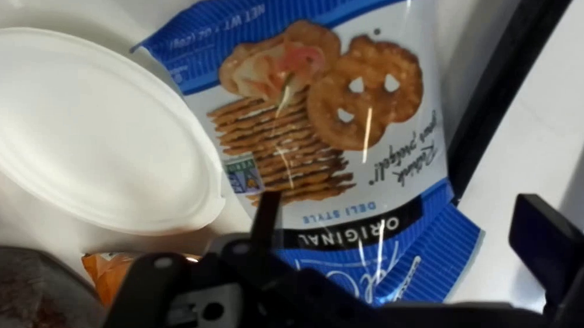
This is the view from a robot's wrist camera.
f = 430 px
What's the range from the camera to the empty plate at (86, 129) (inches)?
9.9 inches.
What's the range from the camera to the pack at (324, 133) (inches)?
6.4 inches.
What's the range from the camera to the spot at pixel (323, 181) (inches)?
6.6 inches.
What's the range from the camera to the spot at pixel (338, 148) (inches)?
6.4 inches.
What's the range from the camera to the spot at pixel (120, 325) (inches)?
3.5 inches.
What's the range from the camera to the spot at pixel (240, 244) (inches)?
4.6 inches.
